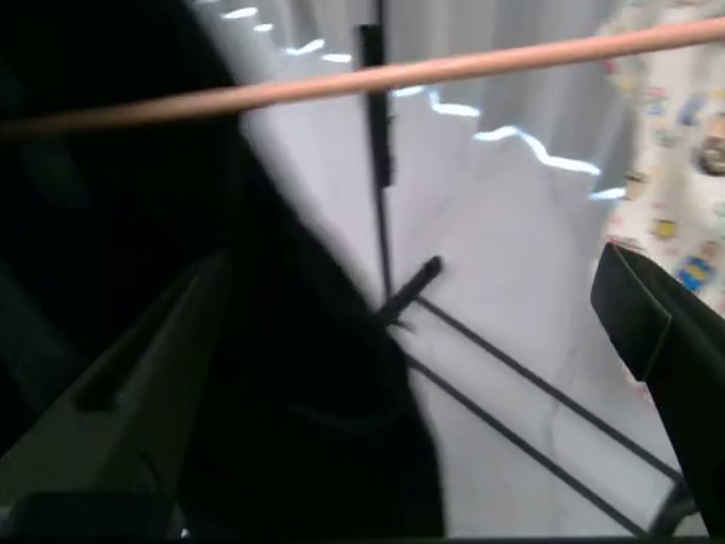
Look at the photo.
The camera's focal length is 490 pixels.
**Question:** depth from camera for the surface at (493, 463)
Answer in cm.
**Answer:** 104

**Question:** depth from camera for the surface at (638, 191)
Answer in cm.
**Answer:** 55

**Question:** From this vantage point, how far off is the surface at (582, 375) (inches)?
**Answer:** 44

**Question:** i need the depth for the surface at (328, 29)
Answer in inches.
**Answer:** 68

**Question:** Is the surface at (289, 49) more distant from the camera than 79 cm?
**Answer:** Yes.

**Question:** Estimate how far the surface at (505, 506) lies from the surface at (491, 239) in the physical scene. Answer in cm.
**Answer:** 68

